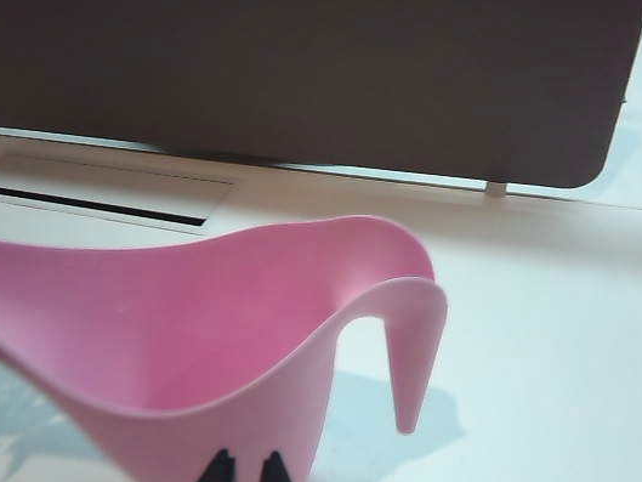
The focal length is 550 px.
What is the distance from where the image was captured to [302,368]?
24.6 centimetres

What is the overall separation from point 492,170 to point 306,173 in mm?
232

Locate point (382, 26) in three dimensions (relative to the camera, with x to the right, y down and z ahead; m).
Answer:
(0.061, -0.213, 0.560)

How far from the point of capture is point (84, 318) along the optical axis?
298mm

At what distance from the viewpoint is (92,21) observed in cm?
65.8

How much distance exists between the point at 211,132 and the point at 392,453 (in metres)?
0.470

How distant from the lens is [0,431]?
0.448 meters

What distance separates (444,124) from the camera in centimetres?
61.0

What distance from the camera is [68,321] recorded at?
0.950 feet

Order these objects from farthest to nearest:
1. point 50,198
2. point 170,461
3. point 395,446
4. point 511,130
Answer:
point 50,198
point 511,130
point 395,446
point 170,461

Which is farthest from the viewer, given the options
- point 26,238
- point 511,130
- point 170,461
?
point 26,238

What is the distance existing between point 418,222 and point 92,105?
46.4 centimetres

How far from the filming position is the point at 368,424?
43.0cm

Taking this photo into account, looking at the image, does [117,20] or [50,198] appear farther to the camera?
[50,198]

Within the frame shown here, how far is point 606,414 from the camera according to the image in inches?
16.68

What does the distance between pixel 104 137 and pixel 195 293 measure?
0.530 meters

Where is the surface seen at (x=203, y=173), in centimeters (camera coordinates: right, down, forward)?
(-15.9, -9.2, 74.4)

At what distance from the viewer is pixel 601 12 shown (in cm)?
49.8

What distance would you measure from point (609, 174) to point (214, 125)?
0.483m

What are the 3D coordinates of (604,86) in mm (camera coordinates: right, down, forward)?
(267, -145, 536)

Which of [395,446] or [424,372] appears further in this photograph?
[395,446]

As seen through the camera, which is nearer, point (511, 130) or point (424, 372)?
point (424, 372)
